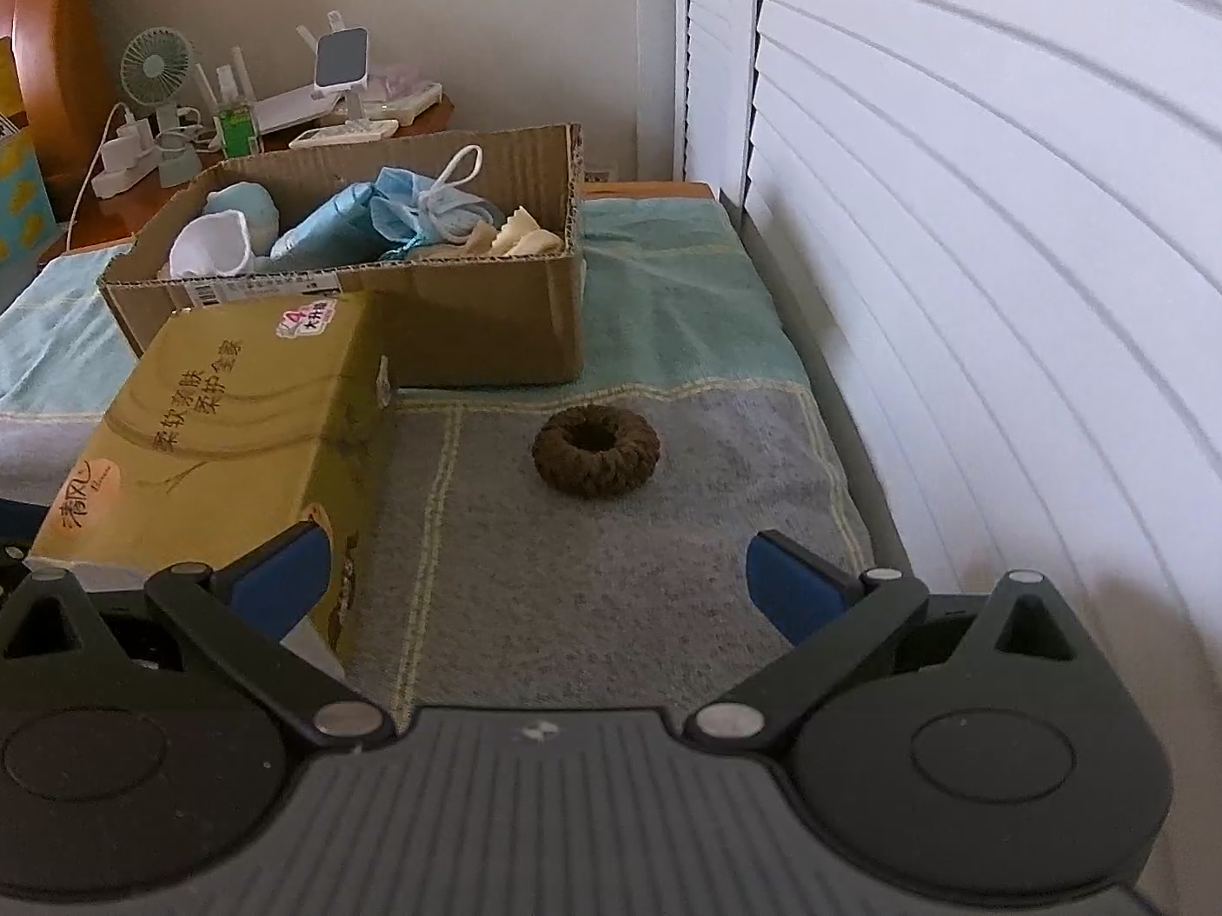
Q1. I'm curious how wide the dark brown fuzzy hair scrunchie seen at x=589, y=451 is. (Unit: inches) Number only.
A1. 1.7

